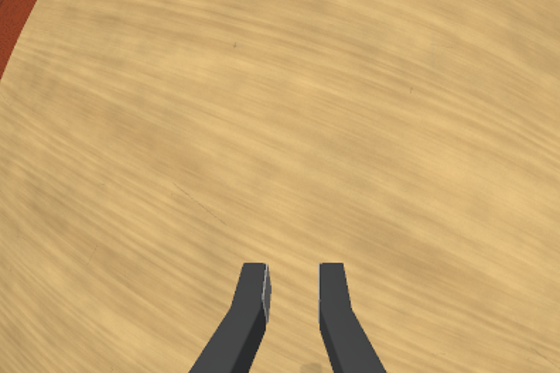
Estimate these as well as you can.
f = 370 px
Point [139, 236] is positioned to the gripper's left.
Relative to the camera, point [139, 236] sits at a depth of 24.7 cm.
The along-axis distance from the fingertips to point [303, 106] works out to 11.6 cm.
